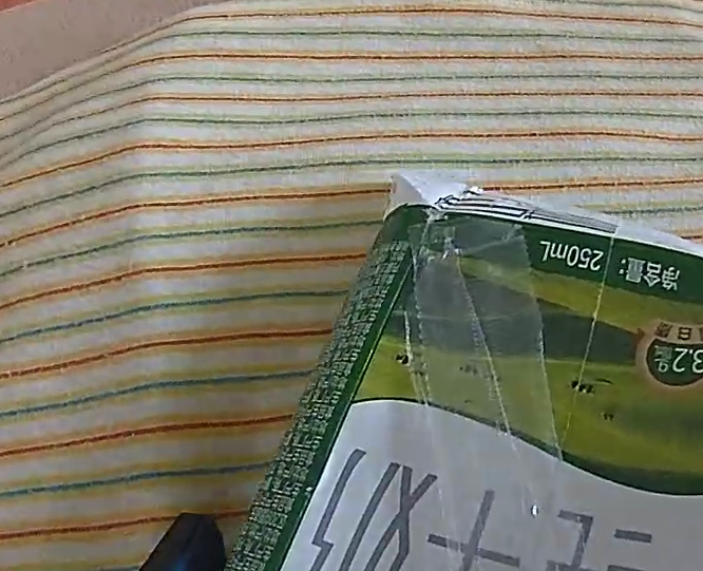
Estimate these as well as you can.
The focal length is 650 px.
### Give the depth of the spot at (542, 13) relative to the camera.
1. 96 millimetres
2. 195 millimetres
3. 67 millimetres
4. 137 millimetres
2.

### How far into the scene is the spot at (195, 366), counting from the camera?
1. 404 millimetres
2. 231 millimetres
3. 132 millimetres
4. 708 millimetres
3.

### From the viewpoint of this shot, is the spot at (649, 529) under 40 millimetres away?
1. No
2. Yes
1.

### Find the distance between the spot at (675, 122) and the camera.
1. 372 millimetres
2. 174 millimetres
2.

### Figure out whether the spot at (412, 483) or the spot at (423, 16) is nearer the camera.
1. the spot at (412, 483)
2. the spot at (423, 16)
1.

### What is the depth value of the spot at (248, 115)?
1. 259 millimetres
2. 166 millimetres
2.

